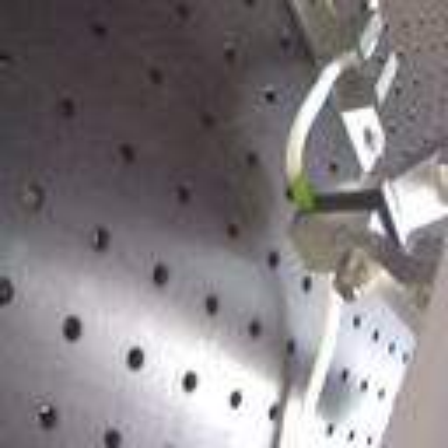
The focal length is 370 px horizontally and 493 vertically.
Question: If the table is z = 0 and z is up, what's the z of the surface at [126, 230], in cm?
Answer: 0.0

